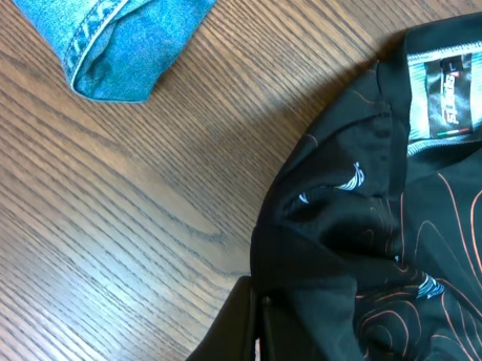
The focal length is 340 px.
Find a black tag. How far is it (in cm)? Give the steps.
Position in the image: (446, 71)
Endpoints: (448, 58), (451, 135)
Size in the image = √((451 - 448)² + (135 - 58)²) = 77 px
True size ≈ 5.1 cm
Depth = focal length · true size / size in the image = 340 · 5.1 / 77 = 22.5 cm
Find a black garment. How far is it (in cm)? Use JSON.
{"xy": [423, 256], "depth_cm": 23.5}
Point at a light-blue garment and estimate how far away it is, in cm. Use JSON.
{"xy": [116, 26], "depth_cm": 19.3}
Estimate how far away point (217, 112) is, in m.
0.221
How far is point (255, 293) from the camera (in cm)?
8.2
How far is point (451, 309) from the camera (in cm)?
24.0
